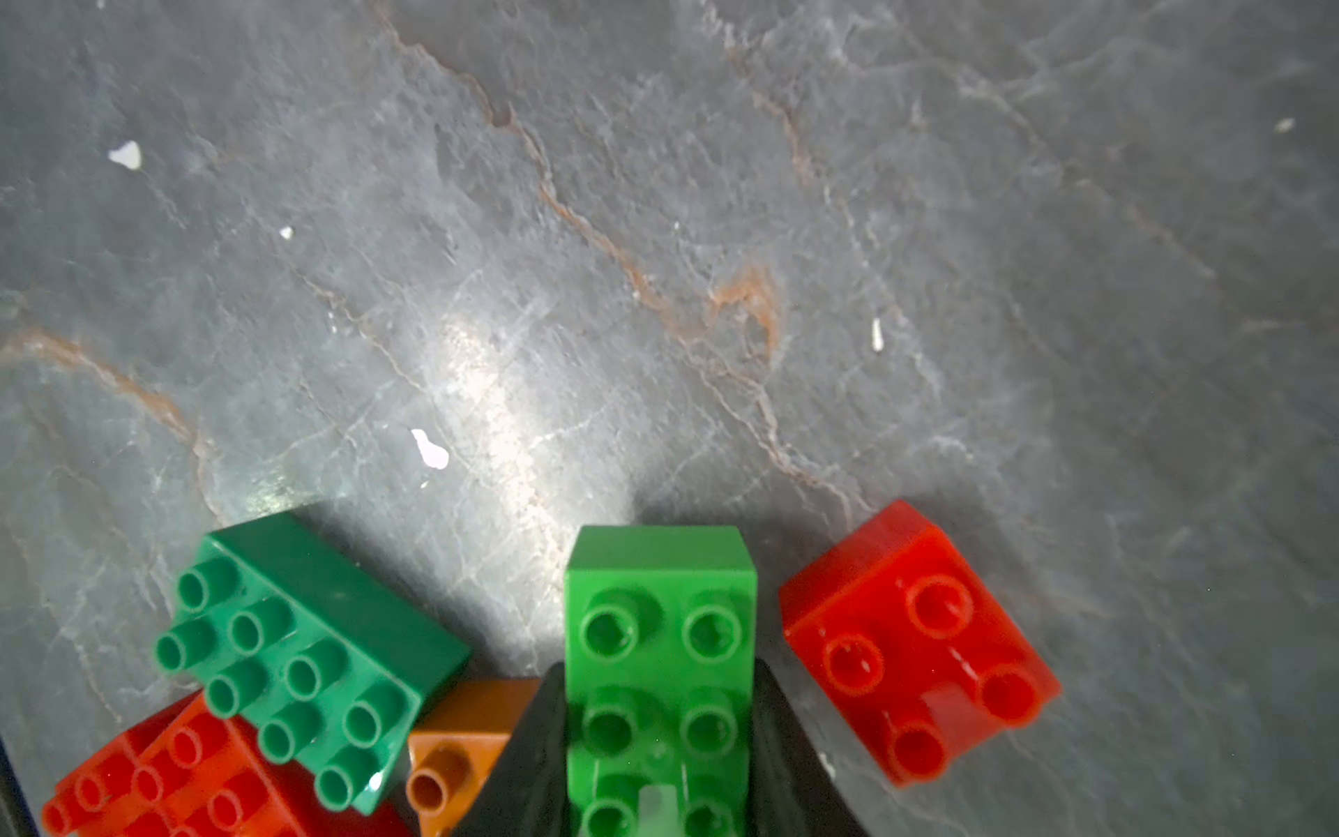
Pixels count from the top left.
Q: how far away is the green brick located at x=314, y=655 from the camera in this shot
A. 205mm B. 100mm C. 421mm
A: B. 100mm
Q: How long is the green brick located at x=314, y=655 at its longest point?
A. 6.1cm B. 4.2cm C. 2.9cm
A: A. 6.1cm
